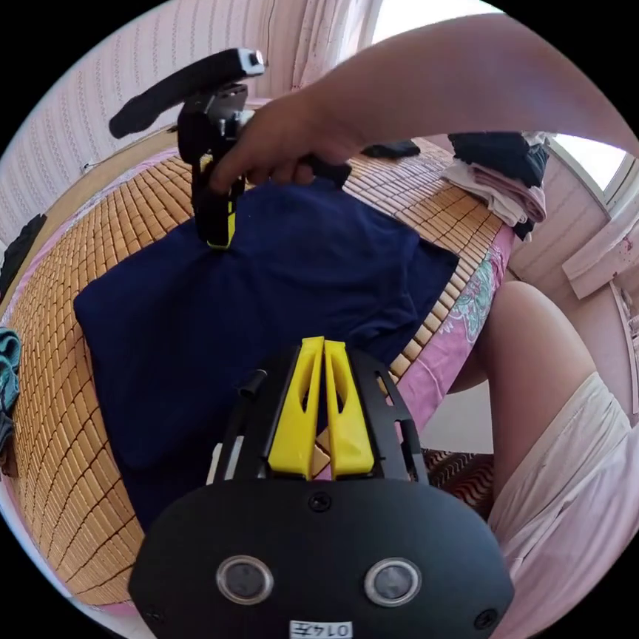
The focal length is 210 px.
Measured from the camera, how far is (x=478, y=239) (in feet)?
1.376

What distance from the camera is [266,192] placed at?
1.251 feet

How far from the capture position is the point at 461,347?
30.0 centimetres

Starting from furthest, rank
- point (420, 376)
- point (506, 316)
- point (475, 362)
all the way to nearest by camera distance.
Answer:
1. point (475, 362)
2. point (506, 316)
3. point (420, 376)

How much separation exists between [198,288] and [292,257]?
146 mm

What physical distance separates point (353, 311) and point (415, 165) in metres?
0.726

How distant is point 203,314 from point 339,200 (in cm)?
32.0

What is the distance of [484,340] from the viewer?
38.3 cm

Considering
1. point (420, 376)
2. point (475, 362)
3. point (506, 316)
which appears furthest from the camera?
point (475, 362)

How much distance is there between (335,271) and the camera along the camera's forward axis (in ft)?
0.979

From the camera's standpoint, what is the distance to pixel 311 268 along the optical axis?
0.979 ft

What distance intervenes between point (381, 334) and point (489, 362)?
31.8 cm

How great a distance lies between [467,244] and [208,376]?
0.569 metres

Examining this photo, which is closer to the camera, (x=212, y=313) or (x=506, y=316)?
(x=212, y=313)

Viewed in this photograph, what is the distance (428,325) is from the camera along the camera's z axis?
0.935ft

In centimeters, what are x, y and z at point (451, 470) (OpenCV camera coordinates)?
(34.1, 38.4, 37.9)

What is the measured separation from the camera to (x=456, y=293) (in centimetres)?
32.4

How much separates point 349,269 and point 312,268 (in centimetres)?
5.4

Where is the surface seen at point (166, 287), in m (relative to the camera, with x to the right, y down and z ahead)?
(-0.234, -0.053, 0.270)

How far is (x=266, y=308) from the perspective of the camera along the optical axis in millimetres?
266

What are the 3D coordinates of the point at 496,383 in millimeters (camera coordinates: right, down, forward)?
(367, 125, 320)

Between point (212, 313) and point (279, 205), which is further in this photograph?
point (279, 205)

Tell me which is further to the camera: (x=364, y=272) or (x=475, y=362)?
(x=475, y=362)
